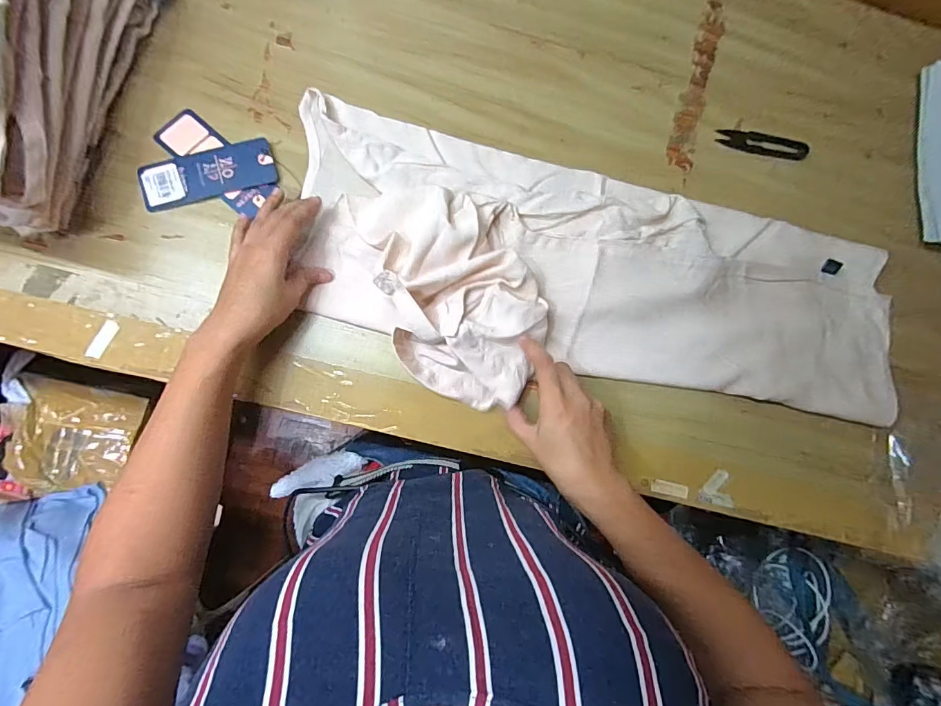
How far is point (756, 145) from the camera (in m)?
0.467
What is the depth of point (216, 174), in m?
0.402
